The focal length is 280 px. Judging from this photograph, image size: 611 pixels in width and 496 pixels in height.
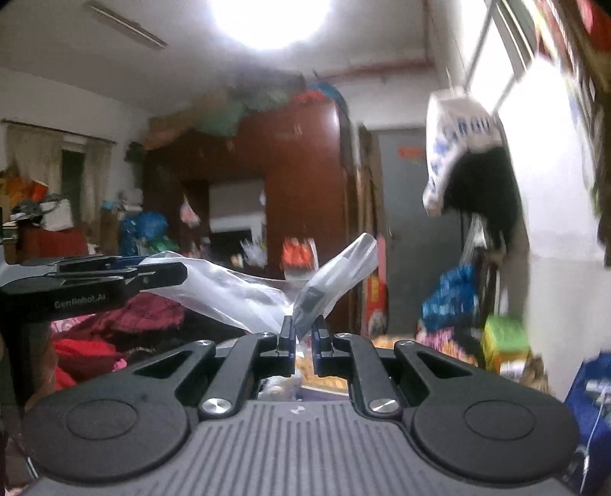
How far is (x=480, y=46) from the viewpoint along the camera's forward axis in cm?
71.2

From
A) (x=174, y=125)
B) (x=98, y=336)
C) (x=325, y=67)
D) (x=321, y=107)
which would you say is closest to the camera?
(x=98, y=336)

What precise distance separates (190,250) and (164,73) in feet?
7.519

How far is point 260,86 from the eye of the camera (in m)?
2.625

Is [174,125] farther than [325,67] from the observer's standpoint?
Yes

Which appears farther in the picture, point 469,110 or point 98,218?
point 98,218

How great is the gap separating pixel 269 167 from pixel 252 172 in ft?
0.900

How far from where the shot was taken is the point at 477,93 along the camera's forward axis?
1260 millimetres

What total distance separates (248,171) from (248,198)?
561mm

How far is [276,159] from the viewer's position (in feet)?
8.484

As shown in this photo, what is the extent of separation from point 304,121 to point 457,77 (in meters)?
1.437

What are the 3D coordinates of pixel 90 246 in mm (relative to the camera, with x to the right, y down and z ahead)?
(-2607, -106, 2796)

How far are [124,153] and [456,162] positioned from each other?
13.358 ft

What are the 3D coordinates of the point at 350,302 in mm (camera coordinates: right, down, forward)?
(420, 418, 2499)

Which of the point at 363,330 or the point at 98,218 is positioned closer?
the point at 363,330

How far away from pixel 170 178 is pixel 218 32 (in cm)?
179.4

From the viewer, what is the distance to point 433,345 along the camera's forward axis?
1.128 meters

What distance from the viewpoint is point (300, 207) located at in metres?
2.541

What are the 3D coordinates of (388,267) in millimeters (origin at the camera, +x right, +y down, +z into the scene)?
(800, 115, 2586)

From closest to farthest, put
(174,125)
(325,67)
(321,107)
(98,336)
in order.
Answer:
(98,336), (321,107), (325,67), (174,125)

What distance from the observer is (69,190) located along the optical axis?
2589 millimetres

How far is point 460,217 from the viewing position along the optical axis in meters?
2.352

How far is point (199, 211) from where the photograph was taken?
10.877ft
